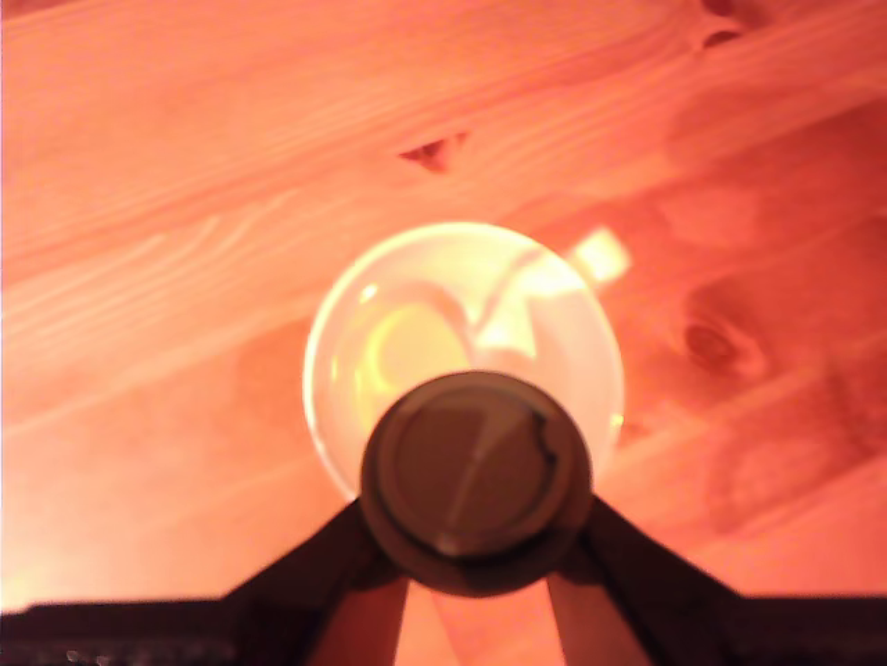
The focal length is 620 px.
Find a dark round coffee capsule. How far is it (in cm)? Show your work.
Position in the image: (477, 480)
Edge pixels: (380, 419), (569, 545)
Size in the image = √((569 - 380)² + (545 - 419)²) = 227 px
Physical size ≈ 3.5 cm
Depth = focal length · physical size / size in the image = 620 · 3.5 / 227 = 9.6 cm
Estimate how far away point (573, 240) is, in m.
0.25
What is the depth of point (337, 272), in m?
0.24
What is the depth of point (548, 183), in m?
0.25
